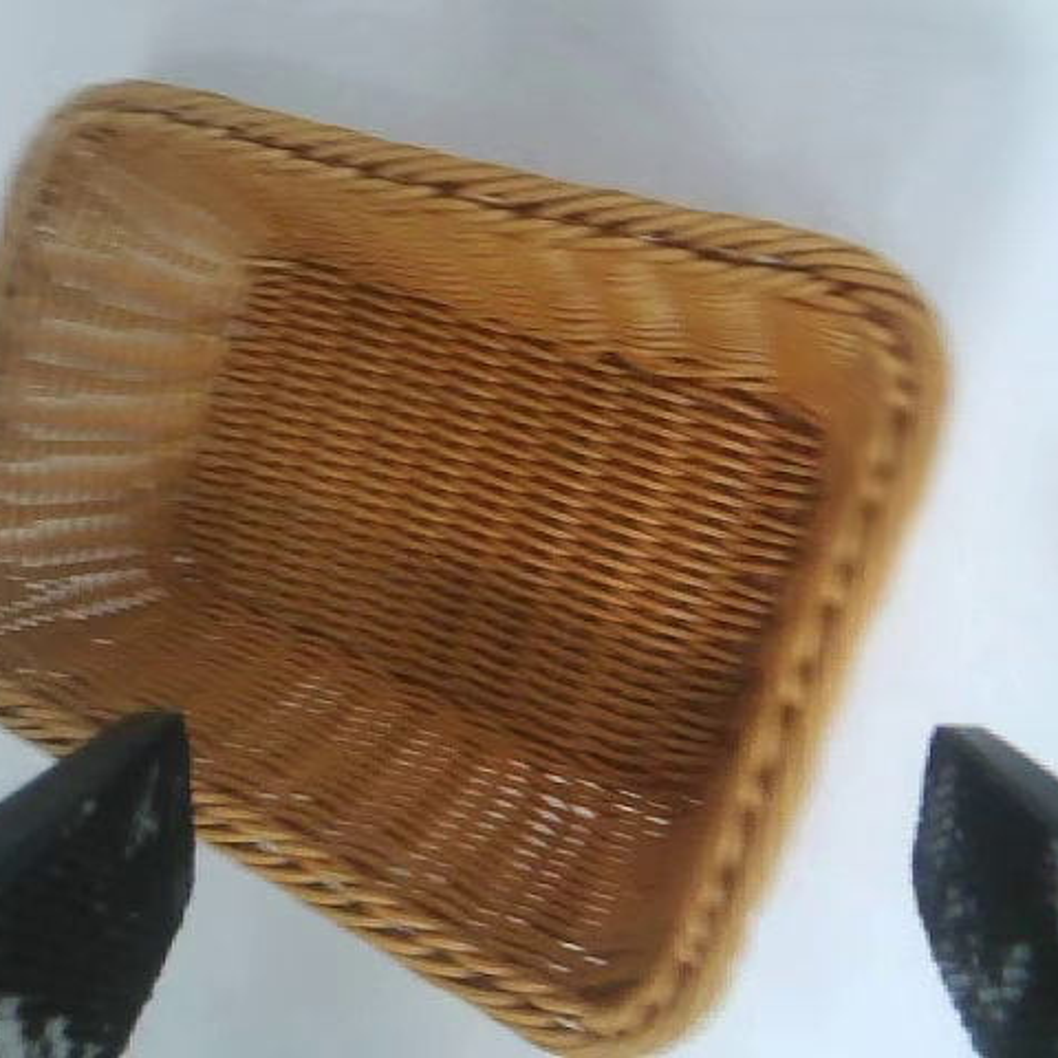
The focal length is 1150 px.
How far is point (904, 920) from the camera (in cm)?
32.6
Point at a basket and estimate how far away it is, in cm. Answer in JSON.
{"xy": [483, 486], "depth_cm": 36.1}
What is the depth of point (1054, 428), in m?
0.307
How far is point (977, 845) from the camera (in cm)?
10.9
